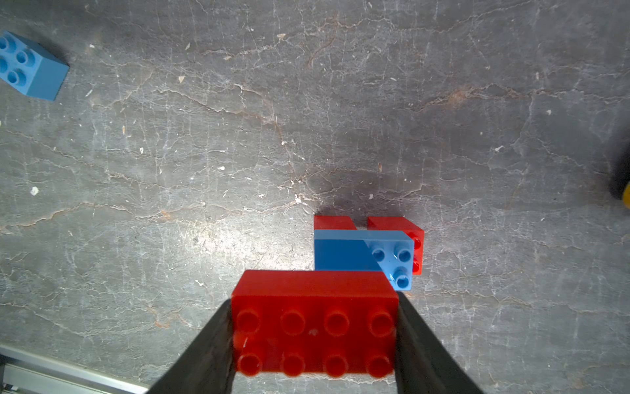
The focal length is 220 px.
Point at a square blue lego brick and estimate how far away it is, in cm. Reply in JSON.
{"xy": [390, 245], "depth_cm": 14.4}
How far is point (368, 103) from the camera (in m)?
0.187
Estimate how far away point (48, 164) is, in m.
0.197
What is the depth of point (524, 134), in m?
0.189
